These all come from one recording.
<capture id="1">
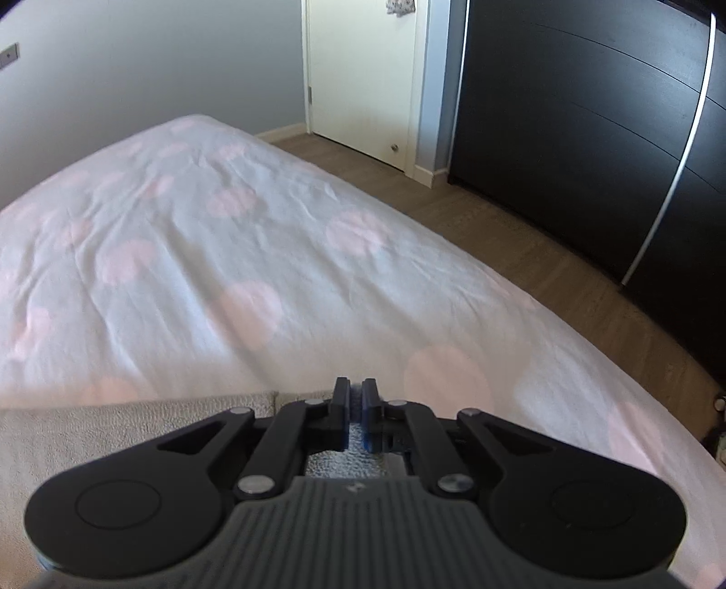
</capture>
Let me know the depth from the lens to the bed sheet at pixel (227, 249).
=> 330 millimetres
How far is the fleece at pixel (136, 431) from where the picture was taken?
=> 176 millimetres
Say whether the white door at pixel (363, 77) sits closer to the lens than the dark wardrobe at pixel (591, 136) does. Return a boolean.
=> False
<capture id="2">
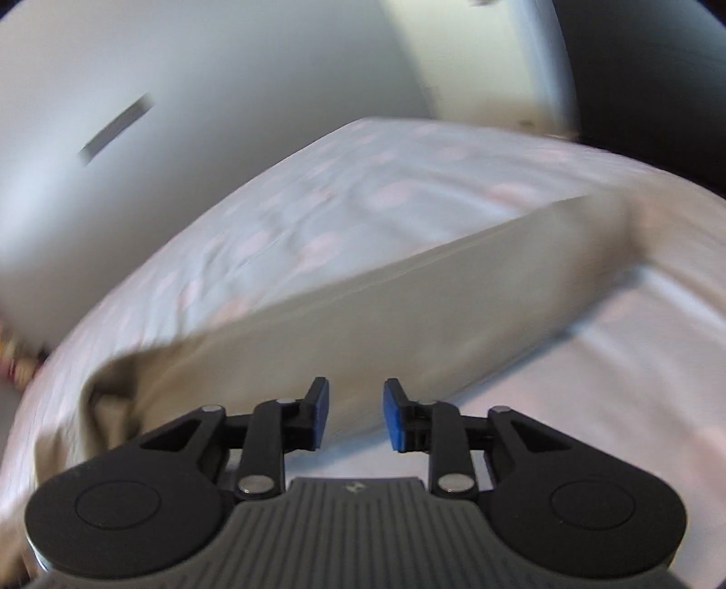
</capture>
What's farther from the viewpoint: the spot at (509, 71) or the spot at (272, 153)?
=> The spot at (272, 153)
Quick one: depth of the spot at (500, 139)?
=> 511 millimetres
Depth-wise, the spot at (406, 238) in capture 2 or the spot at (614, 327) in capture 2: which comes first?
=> The spot at (614, 327) in capture 2
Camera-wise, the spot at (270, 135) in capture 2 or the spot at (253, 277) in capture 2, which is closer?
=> The spot at (253, 277) in capture 2
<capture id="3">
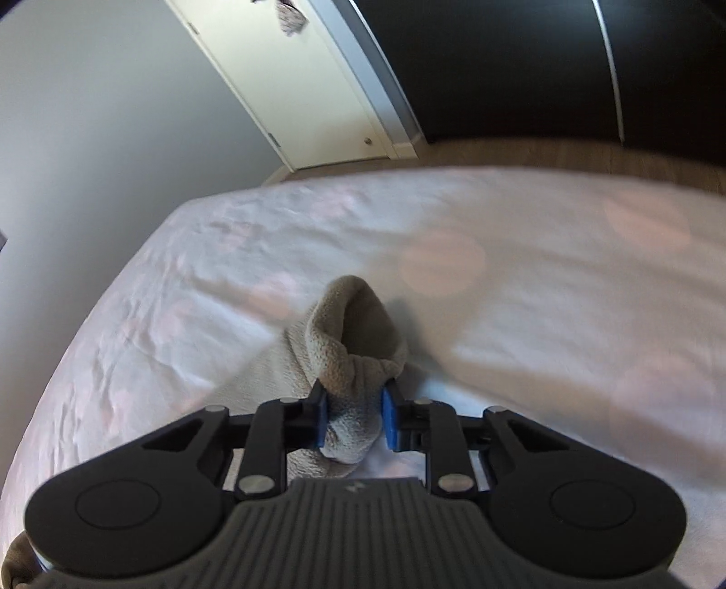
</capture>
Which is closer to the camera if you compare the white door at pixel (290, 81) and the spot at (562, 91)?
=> The spot at (562, 91)
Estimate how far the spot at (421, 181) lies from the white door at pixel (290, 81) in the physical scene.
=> 1432 millimetres
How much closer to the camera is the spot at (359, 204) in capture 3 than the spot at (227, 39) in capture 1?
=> 790 millimetres
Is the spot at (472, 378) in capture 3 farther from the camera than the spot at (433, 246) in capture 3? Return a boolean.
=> False
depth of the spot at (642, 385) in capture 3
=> 131 millimetres
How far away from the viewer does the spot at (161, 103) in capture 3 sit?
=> 1317 millimetres
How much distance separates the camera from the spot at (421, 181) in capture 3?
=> 344 millimetres
